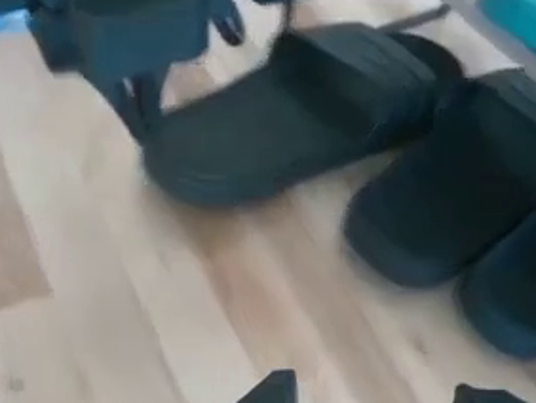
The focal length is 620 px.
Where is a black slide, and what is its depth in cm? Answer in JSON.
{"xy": [474, 177], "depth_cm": 42.7}
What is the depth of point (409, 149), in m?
0.43
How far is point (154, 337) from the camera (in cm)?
35.6
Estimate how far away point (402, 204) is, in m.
0.40
